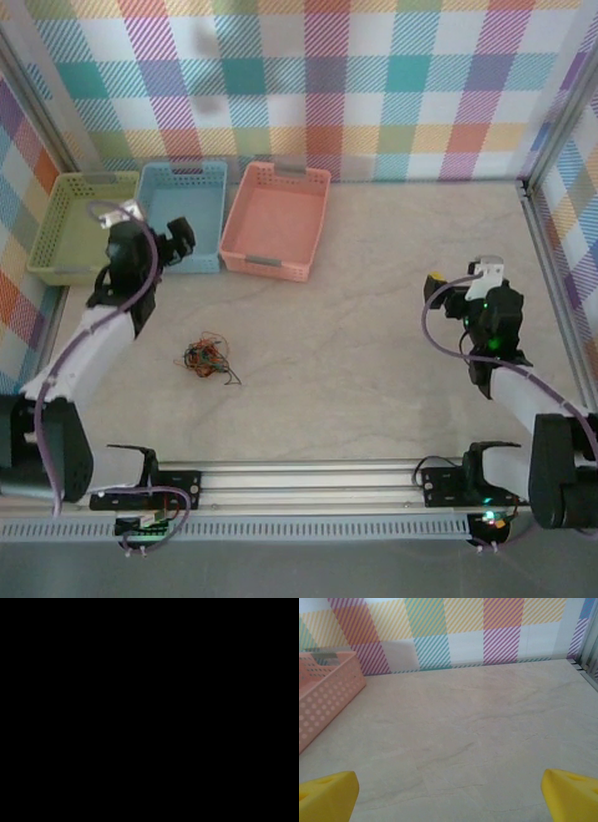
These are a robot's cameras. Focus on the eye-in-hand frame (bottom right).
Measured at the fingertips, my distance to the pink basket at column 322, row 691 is 0.35m.
